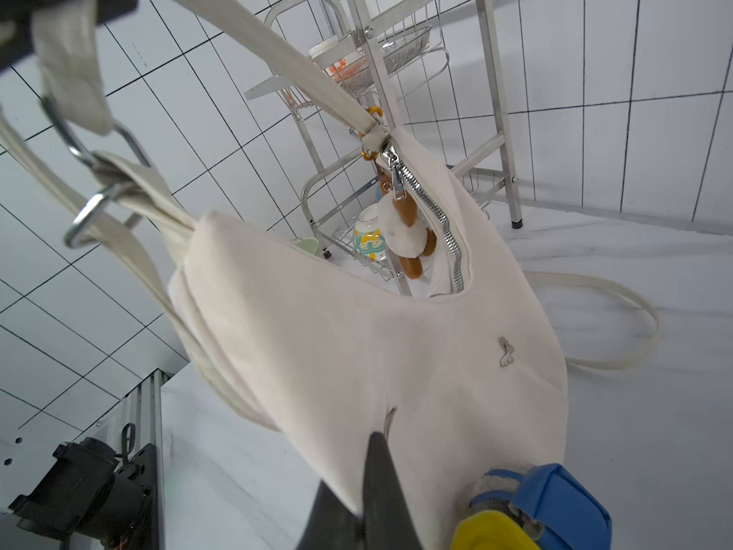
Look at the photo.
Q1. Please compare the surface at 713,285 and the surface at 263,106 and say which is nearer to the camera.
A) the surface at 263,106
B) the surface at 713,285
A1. B) the surface at 713,285

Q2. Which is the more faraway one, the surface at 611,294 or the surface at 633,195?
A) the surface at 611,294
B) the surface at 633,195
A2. B) the surface at 633,195

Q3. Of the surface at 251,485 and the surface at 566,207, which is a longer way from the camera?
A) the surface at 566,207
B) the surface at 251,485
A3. A) the surface at 566,207

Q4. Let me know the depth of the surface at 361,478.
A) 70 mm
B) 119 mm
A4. A) 70 mm

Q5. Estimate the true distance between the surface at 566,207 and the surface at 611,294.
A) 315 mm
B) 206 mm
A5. B) 206 mm

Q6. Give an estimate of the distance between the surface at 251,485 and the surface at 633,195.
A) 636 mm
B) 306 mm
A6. A) 636 mm

